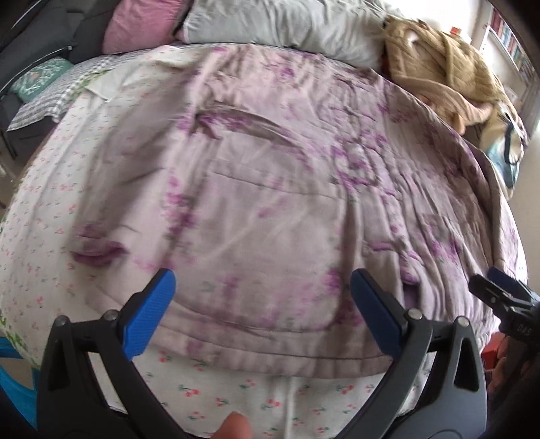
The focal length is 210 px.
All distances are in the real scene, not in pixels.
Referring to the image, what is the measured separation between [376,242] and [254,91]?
1.085ft

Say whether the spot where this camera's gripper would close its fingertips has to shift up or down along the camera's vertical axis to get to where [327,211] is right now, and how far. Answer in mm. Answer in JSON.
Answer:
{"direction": "up", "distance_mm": 40}

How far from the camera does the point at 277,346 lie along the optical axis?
151 mm

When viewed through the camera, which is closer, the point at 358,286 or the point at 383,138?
the point at 358,286

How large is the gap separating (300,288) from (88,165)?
0.369m

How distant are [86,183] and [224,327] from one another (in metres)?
0.286

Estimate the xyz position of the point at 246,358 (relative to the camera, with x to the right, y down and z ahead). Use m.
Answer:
(-0.014, 0.120, 0.145)

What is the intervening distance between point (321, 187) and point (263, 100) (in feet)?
0.723

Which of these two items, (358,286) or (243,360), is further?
(243,360)

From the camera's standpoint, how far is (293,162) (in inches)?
10.35

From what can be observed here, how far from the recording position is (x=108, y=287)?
0.131 m

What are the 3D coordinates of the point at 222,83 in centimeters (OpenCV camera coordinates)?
(-7.5, -24.1, 31.9)

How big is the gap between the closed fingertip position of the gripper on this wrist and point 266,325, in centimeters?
6.4

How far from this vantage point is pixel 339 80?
1.326ft

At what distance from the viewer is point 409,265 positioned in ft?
0.573

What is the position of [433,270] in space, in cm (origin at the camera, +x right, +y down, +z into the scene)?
(21.0, 6.8, 18.5)

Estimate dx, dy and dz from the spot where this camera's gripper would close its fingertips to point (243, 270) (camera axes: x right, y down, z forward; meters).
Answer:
(-0.018, 0.013, 0.049)

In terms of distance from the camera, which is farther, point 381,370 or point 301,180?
point 301,180

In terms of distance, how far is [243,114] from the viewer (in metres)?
0.303

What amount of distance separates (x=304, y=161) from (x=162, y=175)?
0.577 ft

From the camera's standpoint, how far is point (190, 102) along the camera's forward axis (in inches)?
9.63

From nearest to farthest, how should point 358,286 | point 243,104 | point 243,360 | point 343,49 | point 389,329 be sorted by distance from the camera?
point 389,329 → point 358,286 → point 243,360 → point 243,104 → point 343,49

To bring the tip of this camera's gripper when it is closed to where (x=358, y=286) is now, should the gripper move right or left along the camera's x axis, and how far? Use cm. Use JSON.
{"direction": "right", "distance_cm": 5.2}

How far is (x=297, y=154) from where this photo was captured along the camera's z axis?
0.884ft

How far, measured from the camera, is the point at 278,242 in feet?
0.652

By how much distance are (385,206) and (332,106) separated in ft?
0.843

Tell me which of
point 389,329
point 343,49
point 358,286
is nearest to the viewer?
point 389,329
